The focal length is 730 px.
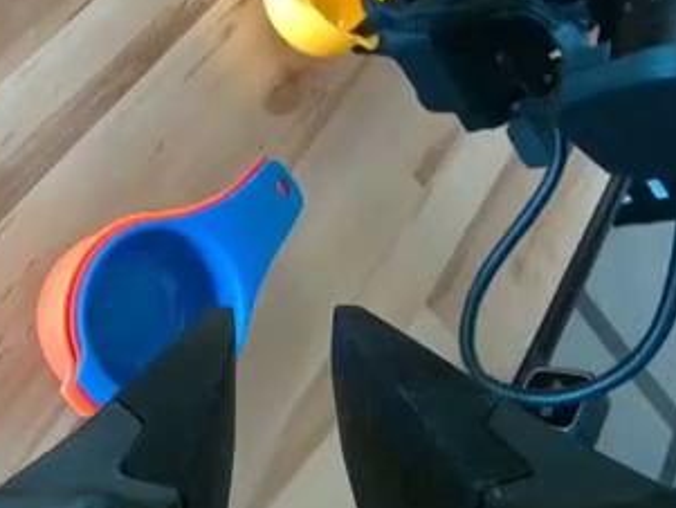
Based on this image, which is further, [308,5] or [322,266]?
[322,266]

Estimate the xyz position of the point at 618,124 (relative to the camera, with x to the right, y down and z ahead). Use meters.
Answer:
(0.095, -0.045, 0.264)

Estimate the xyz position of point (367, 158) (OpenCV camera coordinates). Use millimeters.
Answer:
(16, -59, 454)

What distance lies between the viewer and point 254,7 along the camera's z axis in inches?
16.12

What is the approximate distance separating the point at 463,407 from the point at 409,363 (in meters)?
0.013

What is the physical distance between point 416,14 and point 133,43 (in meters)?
0.146

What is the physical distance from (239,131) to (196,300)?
0.117 metres

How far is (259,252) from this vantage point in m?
0.326

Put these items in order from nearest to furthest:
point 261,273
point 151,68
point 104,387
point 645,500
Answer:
point 645,500 < point 104,387 < point 261,273 < point 151,68

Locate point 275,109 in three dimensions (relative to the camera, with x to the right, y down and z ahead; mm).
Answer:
(-37, -83, 413)

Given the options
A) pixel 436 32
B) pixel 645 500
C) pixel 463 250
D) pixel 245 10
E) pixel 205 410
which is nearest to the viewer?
pixel 645 500

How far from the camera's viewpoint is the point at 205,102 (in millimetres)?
383

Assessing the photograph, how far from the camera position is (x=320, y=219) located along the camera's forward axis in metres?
0.426

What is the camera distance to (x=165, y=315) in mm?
319

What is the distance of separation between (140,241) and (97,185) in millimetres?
68

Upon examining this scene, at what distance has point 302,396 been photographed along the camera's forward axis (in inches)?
16.06

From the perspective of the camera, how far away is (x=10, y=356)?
30.8cm

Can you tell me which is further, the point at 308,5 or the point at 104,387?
the point at 308,5

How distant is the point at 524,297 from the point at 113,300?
13.00 inches

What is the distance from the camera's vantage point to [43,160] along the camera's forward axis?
324 mm

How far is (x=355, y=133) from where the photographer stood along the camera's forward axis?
0.450 metres

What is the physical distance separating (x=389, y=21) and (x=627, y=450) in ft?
7.059

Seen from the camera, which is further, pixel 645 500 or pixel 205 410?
pixel 205 410
